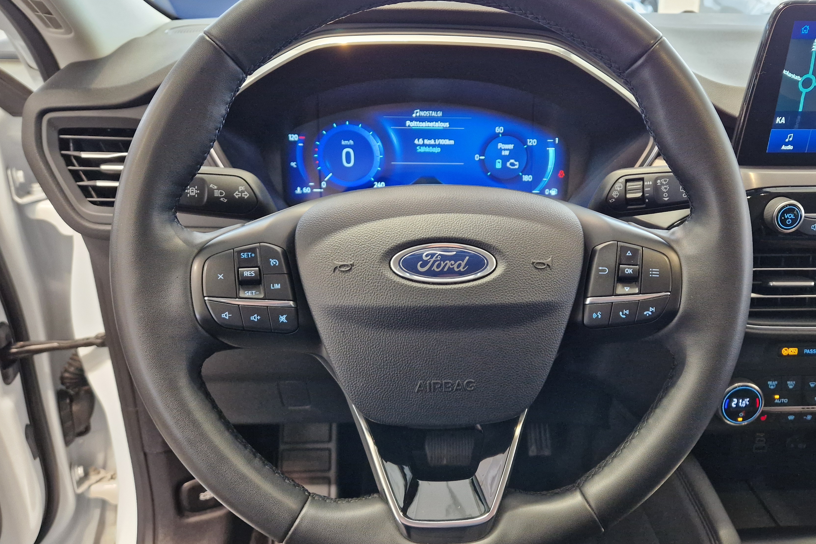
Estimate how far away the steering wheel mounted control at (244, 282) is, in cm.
37.4
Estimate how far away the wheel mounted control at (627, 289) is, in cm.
39.0
